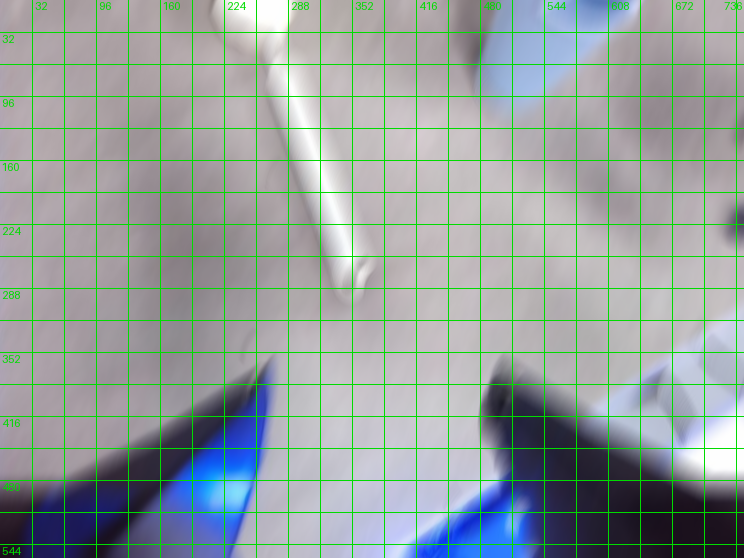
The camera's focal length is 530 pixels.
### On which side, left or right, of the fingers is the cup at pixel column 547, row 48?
Right, no doubt.

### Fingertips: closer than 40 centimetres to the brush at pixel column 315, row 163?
yes

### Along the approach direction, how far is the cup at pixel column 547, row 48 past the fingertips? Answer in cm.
Roughly 24.6 centimetres.

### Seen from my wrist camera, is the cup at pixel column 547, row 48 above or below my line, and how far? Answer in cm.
Target offset 9.1 centimetres up.

